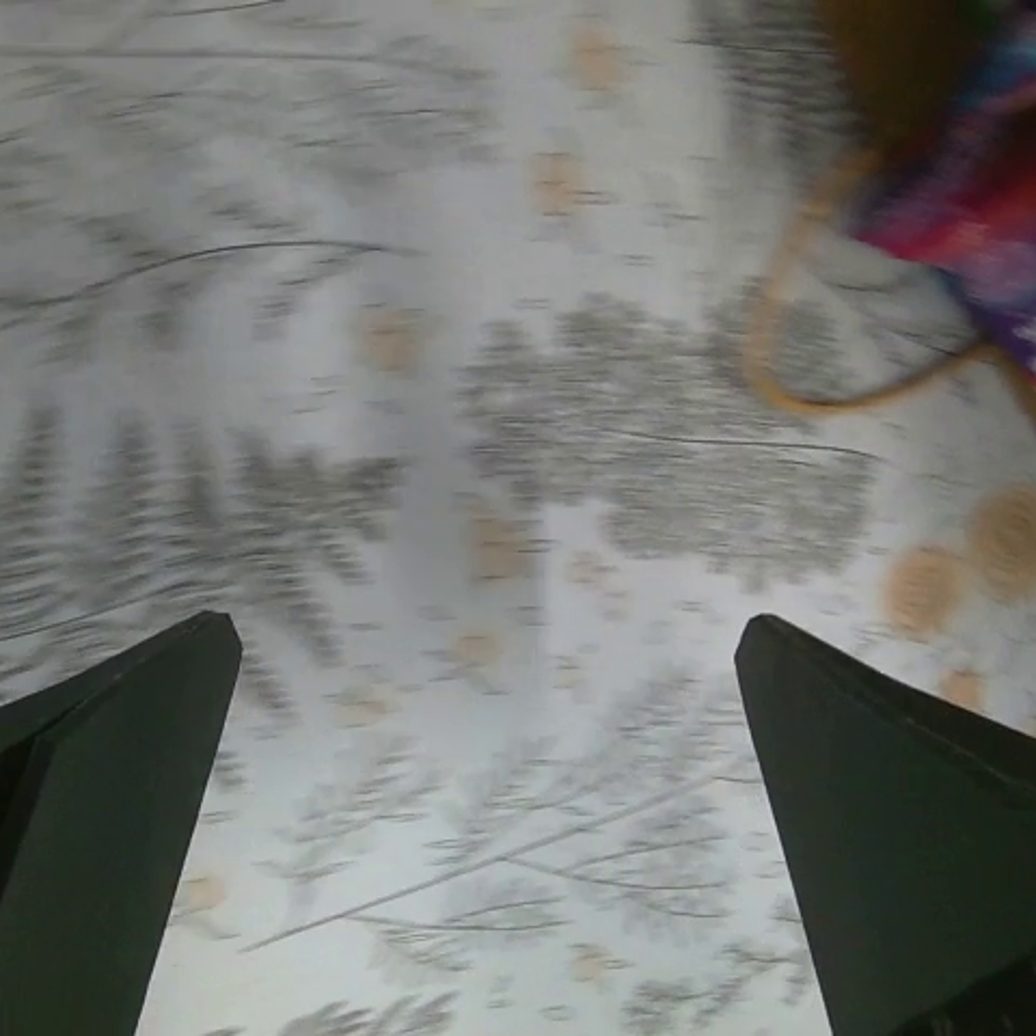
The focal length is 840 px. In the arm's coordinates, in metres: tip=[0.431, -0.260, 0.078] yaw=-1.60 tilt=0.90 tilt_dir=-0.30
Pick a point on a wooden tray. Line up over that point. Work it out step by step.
Wooden tray: at (905, 52)
Spot straight below the gripper: (403, 598)
Gap right in the image: about 0.150 m
Gap up in the image: about 0.159 m
Image right, in the arm's axes = (cos(yaw), sin(yaw)) = (cos(-1.60), sin(-1.60)) = (-0.029, -1.000)
Image up, in the arm's axes = (-sin(yaw), cos(yaw)) = (1.000, -0.029)
Move = gap right * image right + gap up * image up = 0.150 * (-0.029, -1.000) + 0.159 * (1.000, -0.029) = (0.155, -0.155) m
Goal = tip + move = (0.431, -0.260) + (0.155, -0.155) = (0.586, -0.415) m
Distance to move = sqrt(0.155^2 + (-0.155)^2) = 0.219 m
Lined up before the move (within 0.02 m)? 0.219 >= 0.02, so no
